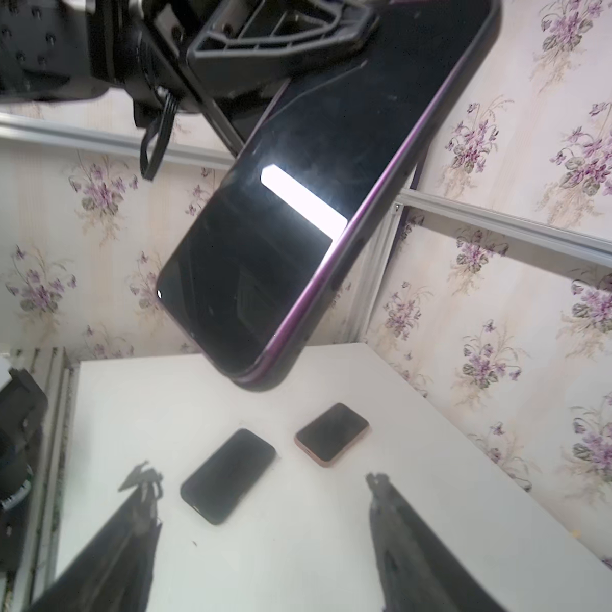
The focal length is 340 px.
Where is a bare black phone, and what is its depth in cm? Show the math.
Position in the image: (215, 487)
Endpoints: (196, 510), (257, 436)
Apparent span = √((257 − 196)² + (510 − 436)²) = 96 px
Actual span ≈ 14.6 cm
Depth = focal length × actual span / apparent span = 340 × 14.6 / 96 = 51.7 cm
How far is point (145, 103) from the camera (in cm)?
25.5
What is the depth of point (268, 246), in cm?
12.0
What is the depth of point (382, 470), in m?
0.566
